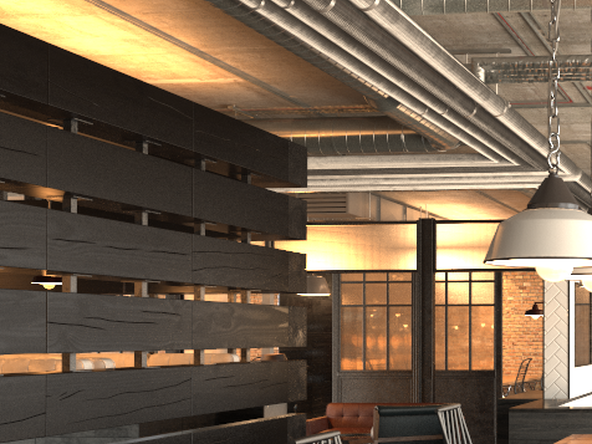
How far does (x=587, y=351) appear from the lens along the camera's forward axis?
31.0 ft

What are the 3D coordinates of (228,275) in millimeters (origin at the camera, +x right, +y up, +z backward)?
(-391, -338, -6997)

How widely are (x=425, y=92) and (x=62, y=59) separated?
1.78 meters

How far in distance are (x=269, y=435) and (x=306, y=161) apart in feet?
6.62

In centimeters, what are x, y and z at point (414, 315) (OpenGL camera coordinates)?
(142, -116, -1350)

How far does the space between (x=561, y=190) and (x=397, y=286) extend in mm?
11100

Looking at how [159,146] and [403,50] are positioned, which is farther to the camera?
[159,146]

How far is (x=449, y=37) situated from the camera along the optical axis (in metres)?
6.22

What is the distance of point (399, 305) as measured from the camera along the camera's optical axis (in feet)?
44.6

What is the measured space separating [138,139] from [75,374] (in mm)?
1433

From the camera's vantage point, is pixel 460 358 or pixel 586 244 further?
pixel 460 358

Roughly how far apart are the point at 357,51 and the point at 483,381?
27.9 feet

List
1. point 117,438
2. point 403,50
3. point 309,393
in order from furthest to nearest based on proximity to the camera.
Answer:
point 309,393 → point 117,438 → point 403,50

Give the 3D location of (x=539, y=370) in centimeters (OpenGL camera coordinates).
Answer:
(370, -233, -1644)

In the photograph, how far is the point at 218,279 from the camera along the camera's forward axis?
22.6ft

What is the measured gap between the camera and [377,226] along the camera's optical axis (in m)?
12.7

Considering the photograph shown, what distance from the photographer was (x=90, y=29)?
6722 mm

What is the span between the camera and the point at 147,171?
6.29 metres

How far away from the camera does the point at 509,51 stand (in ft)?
20.8

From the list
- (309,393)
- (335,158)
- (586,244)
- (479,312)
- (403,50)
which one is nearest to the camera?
(586,244)

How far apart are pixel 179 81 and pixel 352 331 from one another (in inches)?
259

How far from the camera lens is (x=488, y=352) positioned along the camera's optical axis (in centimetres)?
1307
